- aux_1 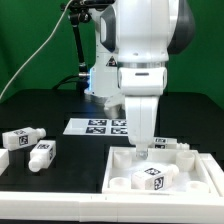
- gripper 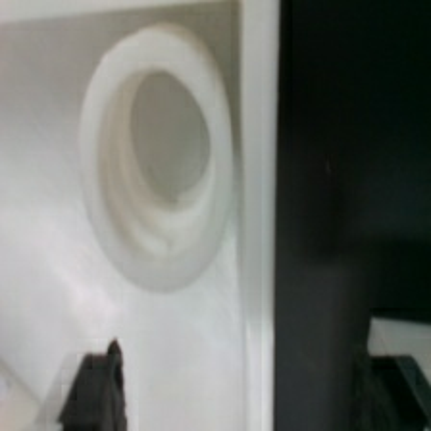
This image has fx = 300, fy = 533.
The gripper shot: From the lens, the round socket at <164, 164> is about 9.4cm away.
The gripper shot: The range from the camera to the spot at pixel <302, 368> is 11.3cm.
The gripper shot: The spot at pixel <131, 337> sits 11.1cm from the camera.
